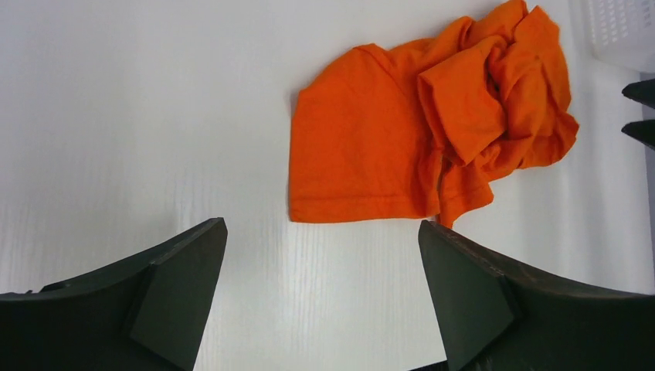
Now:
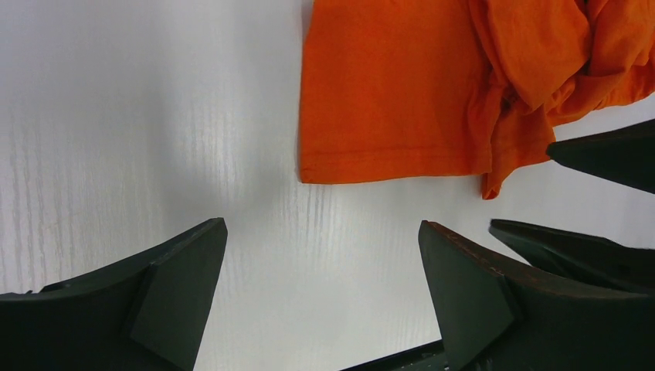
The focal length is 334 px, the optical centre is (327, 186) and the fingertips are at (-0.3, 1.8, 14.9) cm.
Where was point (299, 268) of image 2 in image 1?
[288, 293]
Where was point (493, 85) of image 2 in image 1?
[434, 148]
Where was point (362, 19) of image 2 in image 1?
[333, 103]
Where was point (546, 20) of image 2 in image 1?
[470, 100]
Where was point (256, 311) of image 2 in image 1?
[249, 331]
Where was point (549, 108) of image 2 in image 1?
[481, 164]
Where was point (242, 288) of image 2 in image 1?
[239, 309]
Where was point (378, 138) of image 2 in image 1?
[350, 188]
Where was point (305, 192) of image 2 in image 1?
[294, 230]
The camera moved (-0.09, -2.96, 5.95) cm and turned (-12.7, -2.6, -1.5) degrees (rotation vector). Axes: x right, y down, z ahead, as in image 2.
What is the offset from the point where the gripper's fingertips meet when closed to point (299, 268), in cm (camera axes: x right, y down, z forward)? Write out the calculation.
Match in image 1: (288, 293)
Lens distortion: small
Without the rotation = (288, 293) rotated by (12.7, 2.6, 1.5) degrees = (303, 215)
Parallax in y = 215 − 268 = -53 px
Pixels from centre = 215 − 186 = 29 px
Depth = (focal length × move down − pixels from centre × move ahead) / parallax = (334 × (-2.96) − 29 × 5.95) / (-53) = (-988.64 − 172.55) / (-53) = -1161.19 / (-53) = 21.9 cm
Right of the camera = (x − centre x) × depth / focal length = (299 − 327) × 21.9 / 334 = -1.8 cm
Down from the camera = (y − centre y) × depth / focal length = (268 − 186) × 21.9 / 334 = 5.4 cm
Offset = (right, down, depth) − fingertips = (-1.8, 5.4, 21.9) − (-0.3, 1.8, 14.9) = (-1.5, 3.6, 7.0) cm
If I closed now, would that point be between the fingertips? no
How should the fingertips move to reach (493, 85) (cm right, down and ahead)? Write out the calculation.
Match in image 1: (434, 148)
Lens distortion: small
Without the rotation = (434, 148) rotated by (12.7, 2.6, 1.5) degrees = (459, 72)
Parallax in x = 459 − 493 = -34 px
Pixels from centre = 459 − 327 = 132 px
Depth = (focal length × move right − pixels from centre × move ahead) / parallax = (334 × (-0.09) − 132 × 5.95) / (-34) = (-30.06 − 785.4) / (-34) = -815.46 / (-34) = 24.0 cm
Right of the camera ≈ 12.1 cm
Down from the camera ≈ -7.3 cm
Offset = (right, down, depth) − fingertips = (12.1, -7.3, 24.0) − (-0.3, 1.8, 14.9) = (12.4, -9.1, 9.1) cm
If I closed now, would that point be between the fingertips? no
